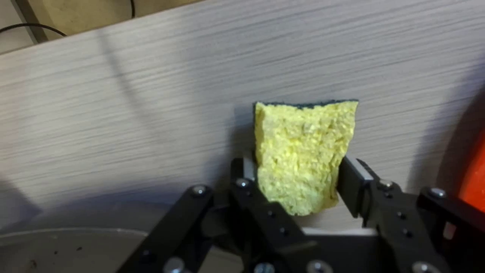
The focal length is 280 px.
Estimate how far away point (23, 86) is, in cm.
15.2
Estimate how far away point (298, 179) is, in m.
0.15
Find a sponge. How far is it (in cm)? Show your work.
Position in the image: (304, 133)
Endpoints: (306, 104), (308, 214)
Span in the image = √((308 − 306)² + (214 − 104)²) = 110 px
Real span ≈ 6.0 cm
Depth = focal length × real span ÷ span in the image = 280 × 6.0 ÷ 110 = 15.3 cm
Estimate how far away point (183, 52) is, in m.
0.14
